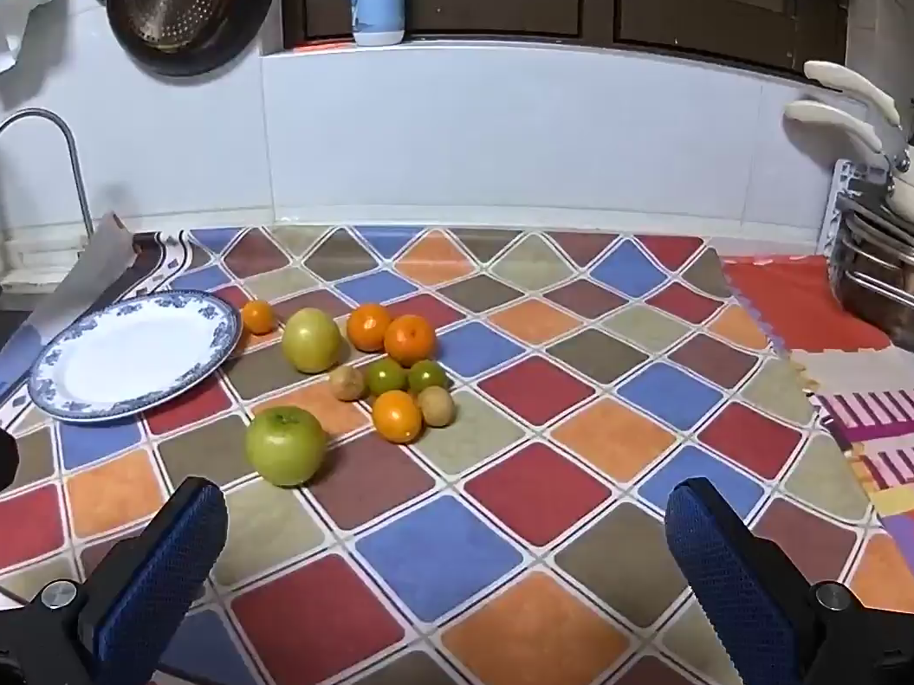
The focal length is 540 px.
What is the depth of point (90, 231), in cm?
55.0
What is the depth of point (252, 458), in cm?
30.8
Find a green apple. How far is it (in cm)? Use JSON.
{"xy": [285, 445], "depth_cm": 30.0}
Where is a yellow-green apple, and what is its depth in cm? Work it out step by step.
Position in the image: (311, 339)
Endpoints: (313, 307), (313, 374)
Size in pixels = 374 - 307 = 67 px
True size: about 5.3 cm
Distance from the camera = focal length * true size / size in pixels = 540 * 5.3 / 67 = 42.7 cm
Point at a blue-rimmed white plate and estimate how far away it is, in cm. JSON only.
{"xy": [138, 357], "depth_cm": 43.8}
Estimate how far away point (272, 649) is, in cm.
21.6
